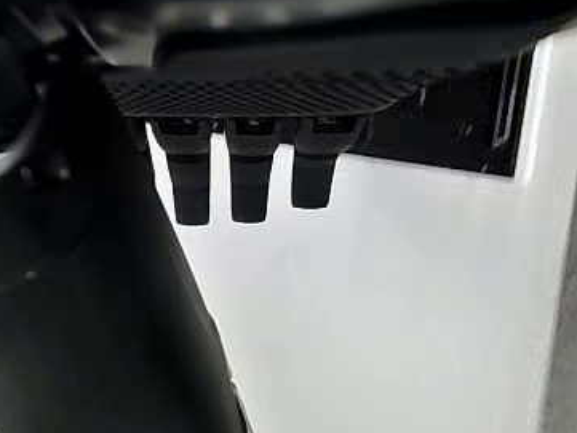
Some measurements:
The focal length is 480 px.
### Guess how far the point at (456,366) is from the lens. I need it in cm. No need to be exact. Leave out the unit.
59

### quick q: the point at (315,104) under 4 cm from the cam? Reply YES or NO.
NO

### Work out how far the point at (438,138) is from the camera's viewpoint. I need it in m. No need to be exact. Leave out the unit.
0.58

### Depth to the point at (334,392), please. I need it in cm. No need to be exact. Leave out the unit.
51

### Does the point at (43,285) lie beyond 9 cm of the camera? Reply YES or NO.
NO

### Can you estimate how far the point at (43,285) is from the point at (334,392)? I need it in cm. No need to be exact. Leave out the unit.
51

